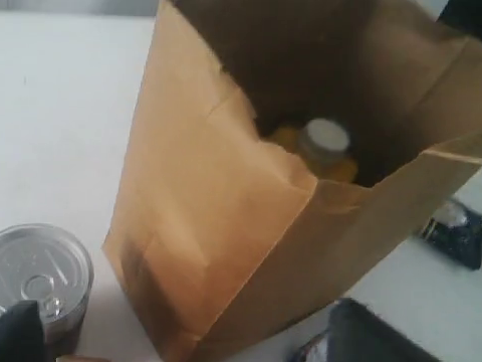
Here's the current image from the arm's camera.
the can lateral offset: Left: 94 millimetres
